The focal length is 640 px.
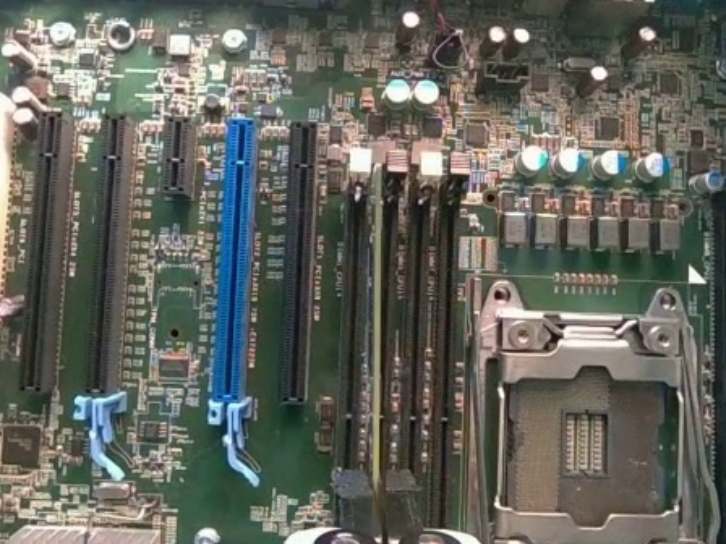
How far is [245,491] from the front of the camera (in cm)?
20.8

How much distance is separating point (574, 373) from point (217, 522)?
0.124 meters

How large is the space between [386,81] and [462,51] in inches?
1.10

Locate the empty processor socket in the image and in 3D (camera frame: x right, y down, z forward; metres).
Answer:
[582,415], at (0.072, 0.047, 0.213)

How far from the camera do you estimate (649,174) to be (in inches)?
8.36

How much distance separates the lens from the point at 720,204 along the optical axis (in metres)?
0.217

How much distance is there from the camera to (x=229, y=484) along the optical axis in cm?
20.8

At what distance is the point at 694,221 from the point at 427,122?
98mm

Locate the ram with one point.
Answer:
(376, 337)

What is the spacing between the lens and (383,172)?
204 mm

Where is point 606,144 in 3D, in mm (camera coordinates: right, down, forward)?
(84, -44, 219)

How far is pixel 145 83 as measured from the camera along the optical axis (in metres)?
0.211

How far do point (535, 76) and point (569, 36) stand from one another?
1.9 centimetres

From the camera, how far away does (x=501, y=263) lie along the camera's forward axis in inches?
8.47

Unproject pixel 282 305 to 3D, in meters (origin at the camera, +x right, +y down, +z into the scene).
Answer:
(-0.026, 0.011, 0.208)

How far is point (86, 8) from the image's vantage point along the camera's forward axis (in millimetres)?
211
